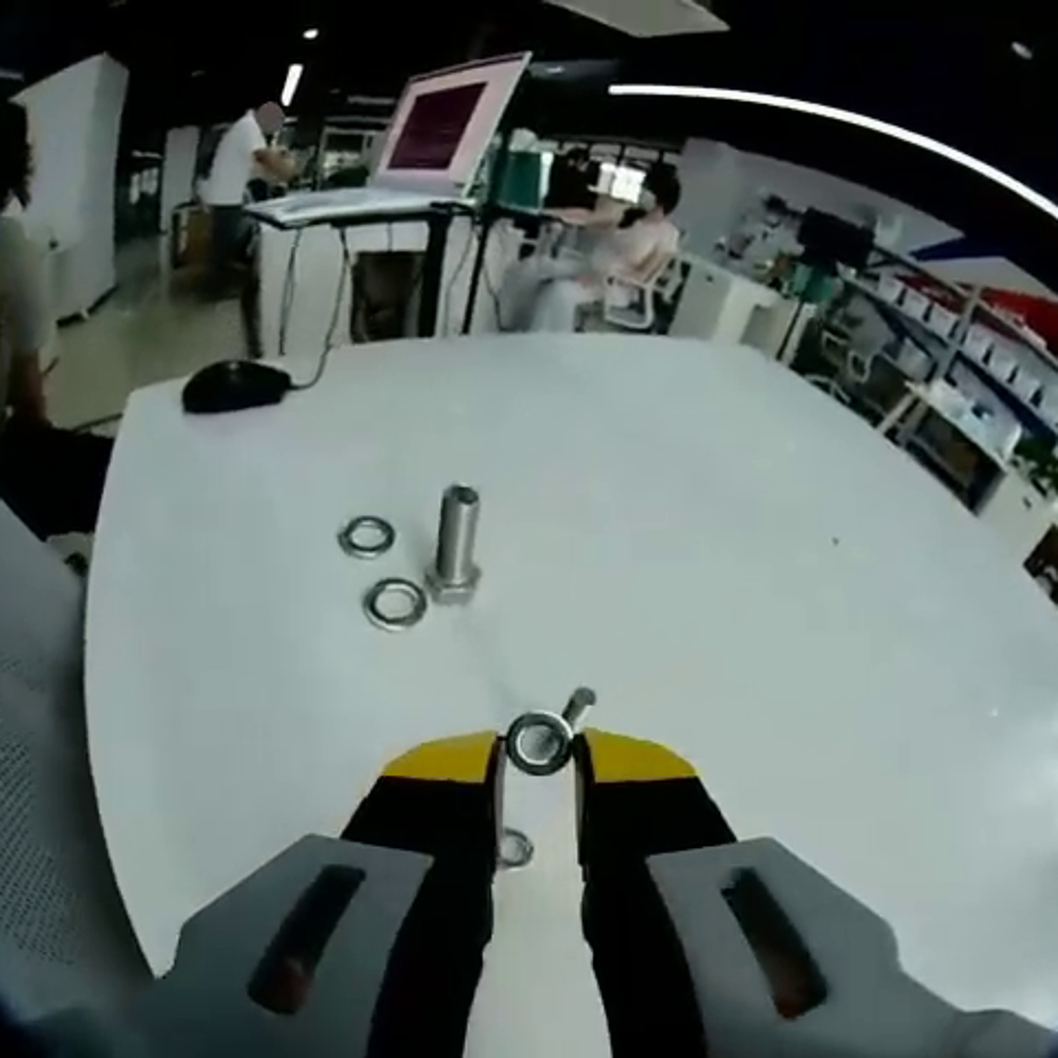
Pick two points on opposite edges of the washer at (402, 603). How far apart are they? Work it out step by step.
True span ≈ 3.4 cm
Edge pixels: (364, 603), (426, 603)
Apparent span = 426 - 364 = 62 px
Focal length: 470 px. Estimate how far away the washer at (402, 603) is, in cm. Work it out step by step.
Depth = focal length · true span / apparent span = 470 · 3.4 / 62 = 25.8 cm
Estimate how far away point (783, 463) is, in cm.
49.9
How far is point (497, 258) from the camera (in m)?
1.808
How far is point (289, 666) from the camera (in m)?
0.205
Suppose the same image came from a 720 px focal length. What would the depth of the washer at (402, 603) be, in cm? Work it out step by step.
Depth = focal length · true span / apparent span = 720 · 3.4 / 62 = 39.5 cm
